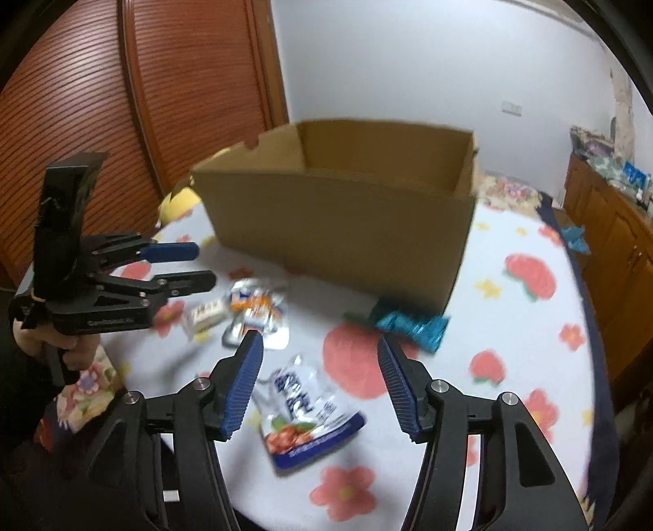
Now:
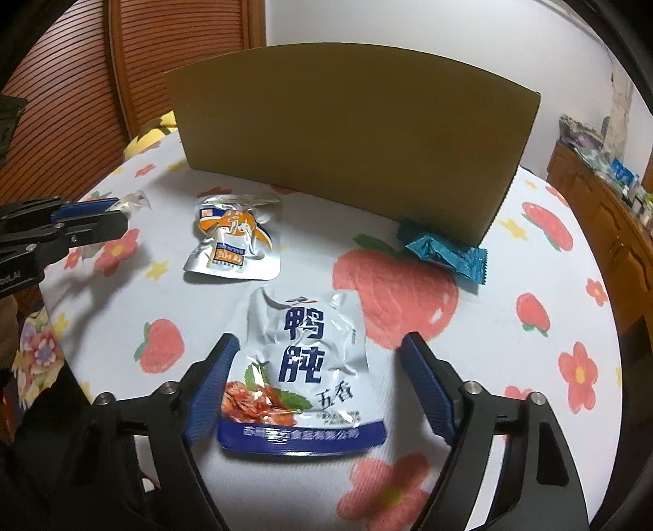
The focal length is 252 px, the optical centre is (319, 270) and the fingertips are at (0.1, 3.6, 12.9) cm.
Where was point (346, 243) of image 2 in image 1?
[335, 320]
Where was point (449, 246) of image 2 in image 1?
[411, 321]
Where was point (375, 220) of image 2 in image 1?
[359, 298]
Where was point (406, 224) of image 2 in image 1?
[380, 302]
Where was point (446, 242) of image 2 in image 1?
[409, 317]
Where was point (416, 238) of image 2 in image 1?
[384, 316]
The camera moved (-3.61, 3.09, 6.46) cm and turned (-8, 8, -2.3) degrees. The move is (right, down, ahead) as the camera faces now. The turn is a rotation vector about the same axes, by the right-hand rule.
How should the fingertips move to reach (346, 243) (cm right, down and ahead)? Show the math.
Same point in image 1: (335, 320)
Lens distortion: small
With the camera's turn undone = (335, 320) rotated by (8, -8, 2.3) degrees = (298, 284)
Shift in x = 298 - 346 = -48 px
Pixels from centre = 298 - 319 = -21 px
Depth = (focal length · move right - pixels from centre · move ahead) / shift = (252 · (-3.61) - (-21) · 6.46) / (-48) = (-909.72 - (-135.66)) / (-48) = -774.06 / (-48) = 16.1 cm
Right of the camera = (x - centre x) · depth / focal length = (346 - 319) · 16.1 / 252 = 1.7 cm
Down from the camera = (y - centre y) · depth / focal length = (243 - 270) · 16.1 / 252 = -1.7 cm
From the fingertips = (right, down, depth) - fingertips = (1.7, -1.7, 16.1) - (0.1, 3.6, 12.9) = (1.6, -5.3, 3.2) cm
Between the fingers? no
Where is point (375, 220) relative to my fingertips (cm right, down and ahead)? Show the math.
Same point in image 1: (359, 298)
Lens distortion: small
With the camera's turn undone = (359, 298) rotated by (8, -8, 2.3) degrees = (323, 263)
Shift in x = 323 - 375 = -52 px
Pixels from centre = 323 - 319 = 4 px
Depth = (focal length · move right - pixels from centre · move ahead) / shift = (252 · (-3.61) - 4 · 6.46) / (-52) = (-909.72 - 25.84) / (-52) = -935.56 / (-52) = 18.0 cm
Right of the camera ≈ 4.1 cm
Down from the camera ≈ -3.7 cm
From the fingertips = (right, down, depth) - fingertips = (4.1, -3.7, 18.0) - (0.1, 3.6, 12.9) = (4.0, -7.3, 5.1) cm
Between the fingers? no
